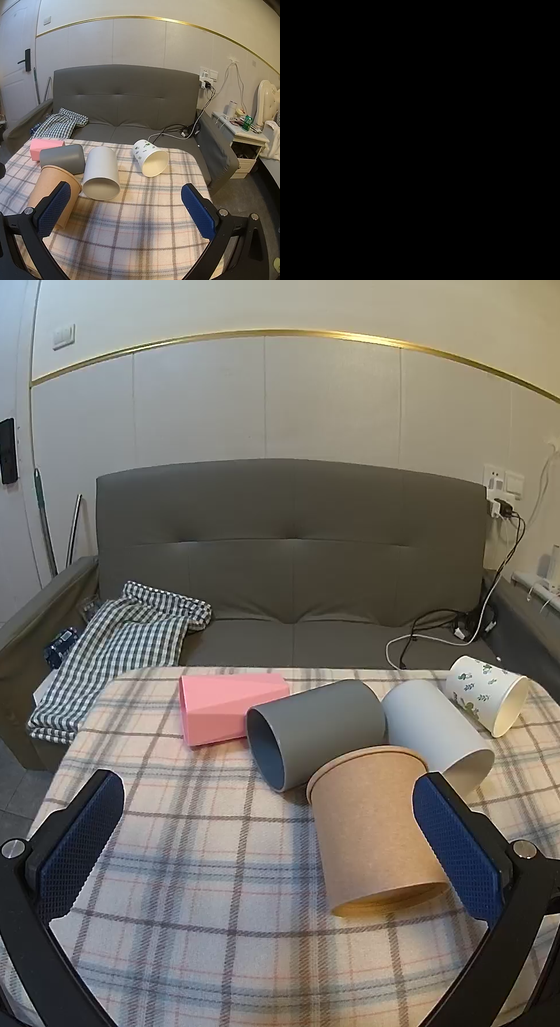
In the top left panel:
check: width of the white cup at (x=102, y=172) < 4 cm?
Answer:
No.
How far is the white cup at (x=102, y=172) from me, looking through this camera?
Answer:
Approximately 223 mm.
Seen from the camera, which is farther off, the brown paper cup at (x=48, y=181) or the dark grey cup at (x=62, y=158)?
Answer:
The dark grey cup.
